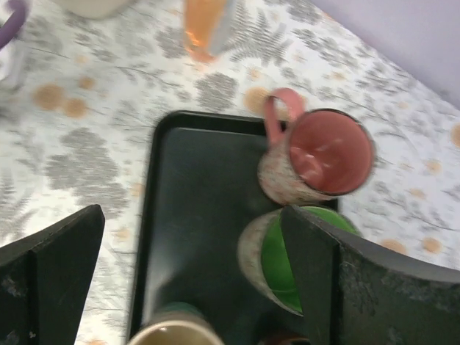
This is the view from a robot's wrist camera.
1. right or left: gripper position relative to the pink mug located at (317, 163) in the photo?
left
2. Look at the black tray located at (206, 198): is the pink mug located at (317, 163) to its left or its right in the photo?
right
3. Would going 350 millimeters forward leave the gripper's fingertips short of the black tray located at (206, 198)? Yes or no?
no
